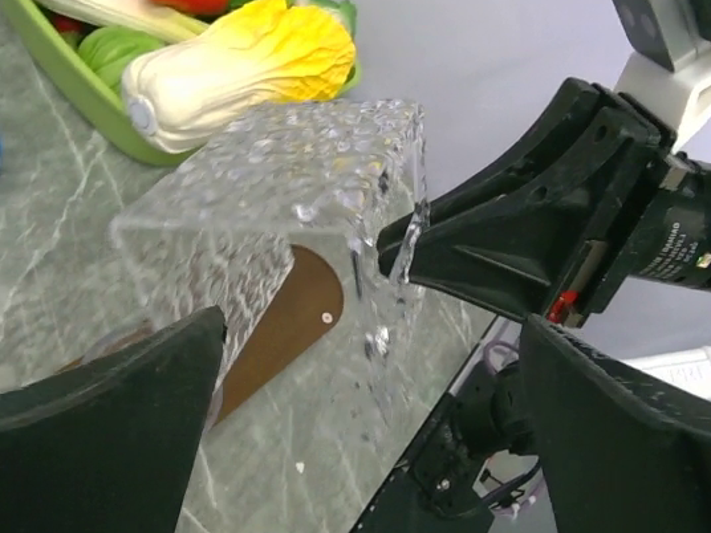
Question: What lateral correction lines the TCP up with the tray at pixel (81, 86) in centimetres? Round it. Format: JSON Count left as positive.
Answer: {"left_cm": 26}

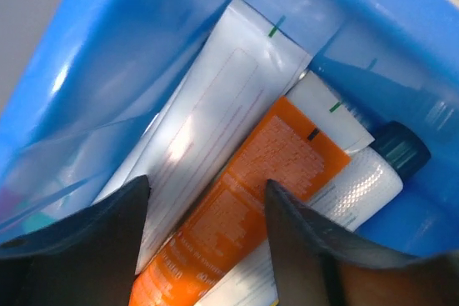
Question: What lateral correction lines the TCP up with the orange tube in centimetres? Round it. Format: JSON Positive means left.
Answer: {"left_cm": -4}

